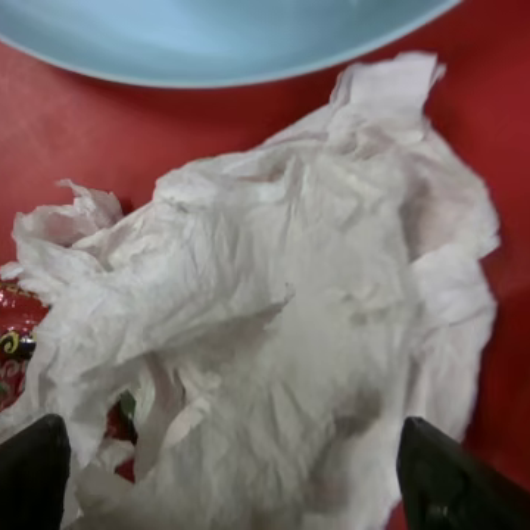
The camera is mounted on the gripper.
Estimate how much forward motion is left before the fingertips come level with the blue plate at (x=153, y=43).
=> About 5.9 centimeters
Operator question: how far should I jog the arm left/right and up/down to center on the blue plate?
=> Left 2.0 centimeters and up 7.2 centimeters
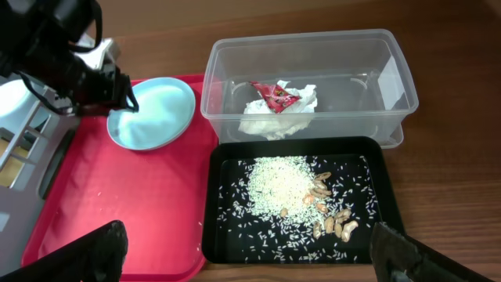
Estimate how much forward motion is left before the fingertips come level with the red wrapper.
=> About 37.1 centimeters
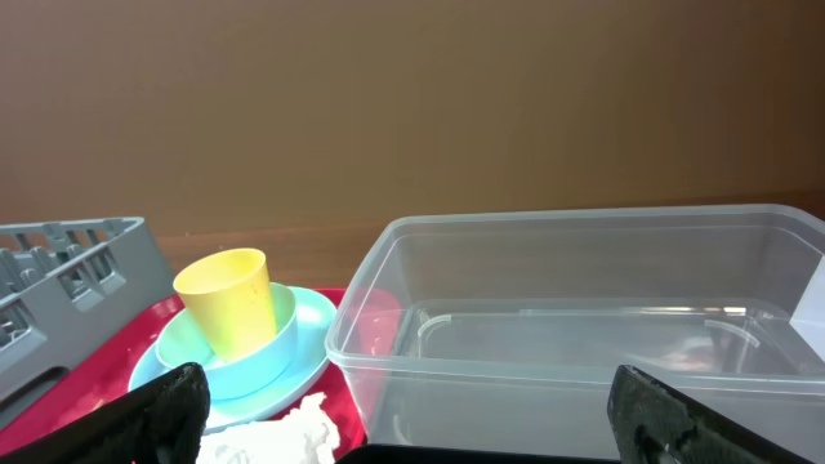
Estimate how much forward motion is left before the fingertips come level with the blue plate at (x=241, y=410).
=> About 16.2 centimeters
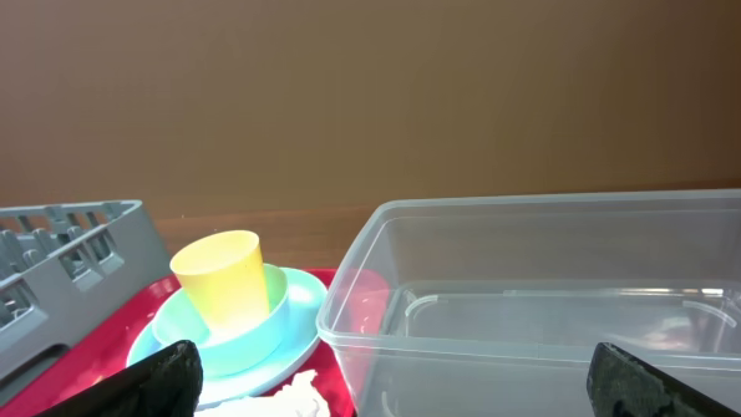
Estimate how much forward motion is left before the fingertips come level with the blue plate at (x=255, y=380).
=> About 16.6 centimeters
